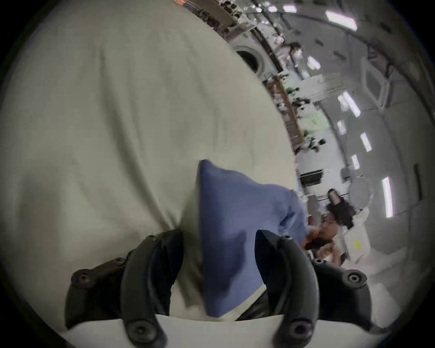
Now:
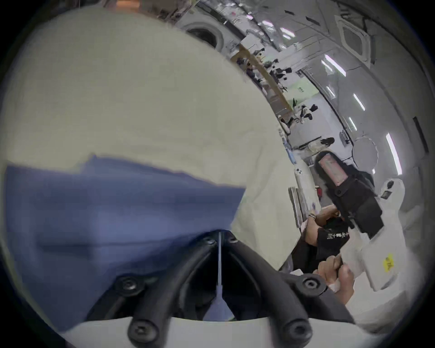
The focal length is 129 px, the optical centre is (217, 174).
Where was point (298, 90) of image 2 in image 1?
[312, 122]
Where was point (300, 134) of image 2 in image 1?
[304, 164]
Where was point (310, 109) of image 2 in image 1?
[319, 142]
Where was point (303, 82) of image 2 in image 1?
[318, 115]
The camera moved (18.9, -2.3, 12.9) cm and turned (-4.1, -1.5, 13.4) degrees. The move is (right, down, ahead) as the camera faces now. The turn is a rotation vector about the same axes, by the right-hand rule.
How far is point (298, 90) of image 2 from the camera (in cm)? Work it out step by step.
Match in image 1: (312, 122)
Lens distortion: too large to triangulate
Depth ≈ 358.0 cm
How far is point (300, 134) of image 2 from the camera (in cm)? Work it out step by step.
Match in image 1: (304, 164)
Lens distortion: too large to triangulate
Depth ≈ 398.9 cm
